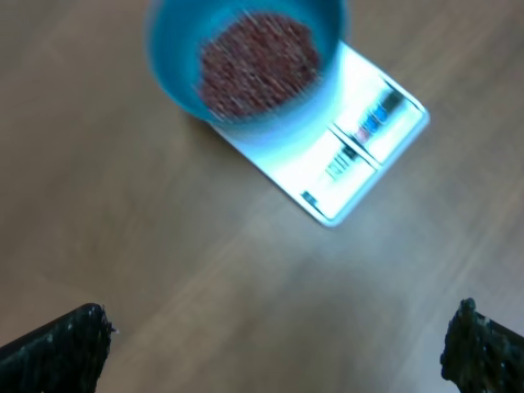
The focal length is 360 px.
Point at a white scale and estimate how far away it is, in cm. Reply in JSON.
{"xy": [329, 147], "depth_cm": 34.8}
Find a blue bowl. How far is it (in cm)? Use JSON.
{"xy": [187, 21], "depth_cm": 33.4}
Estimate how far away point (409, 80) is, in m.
0.370
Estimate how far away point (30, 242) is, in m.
0.399
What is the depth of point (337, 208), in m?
0.341
